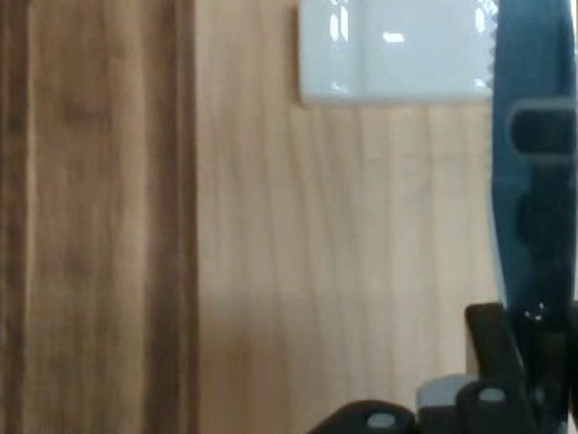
The spot at (567, 362) to the spot at (103, 164), how far? [centimetres] Round it.
18 cm
Which is nearer to the camera, would you say: the spot at (567, 362) or the spot at (454, 313)?
the spot at (567, 362)
The spot at (456, 369) — depth? [centimetres] Round it.
40 cm
What is the distance between the camera and the spot at (548, 64)? [centimetres] Round it.
17 cm
Which is nearest the camera out of the spot at (103, 164) and the spot at (548, 51)?
the spot at (548, 51)
From the camera, how far is the spot at (59, 175)? [centimetres] Round it.
32 cm
